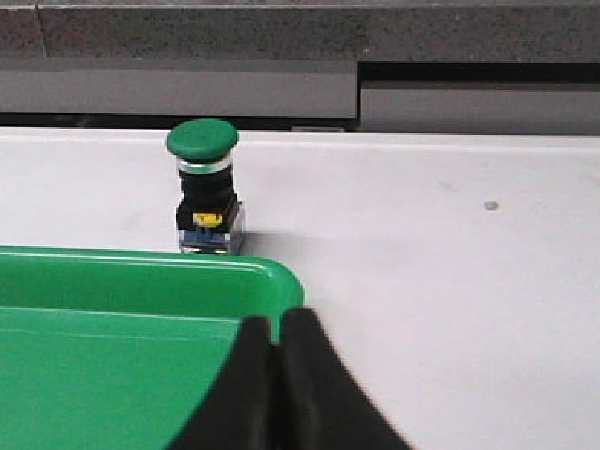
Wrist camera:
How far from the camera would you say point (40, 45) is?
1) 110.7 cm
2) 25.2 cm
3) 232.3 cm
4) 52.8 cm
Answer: 4
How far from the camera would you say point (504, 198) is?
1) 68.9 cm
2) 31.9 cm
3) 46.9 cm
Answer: 3
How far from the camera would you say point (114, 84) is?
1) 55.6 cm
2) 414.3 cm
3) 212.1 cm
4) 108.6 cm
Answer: 1
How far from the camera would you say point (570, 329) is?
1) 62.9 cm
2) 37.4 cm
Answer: 2
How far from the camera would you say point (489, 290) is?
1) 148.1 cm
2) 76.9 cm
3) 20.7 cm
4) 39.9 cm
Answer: 4
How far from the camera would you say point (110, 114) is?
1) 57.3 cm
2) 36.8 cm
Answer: 1
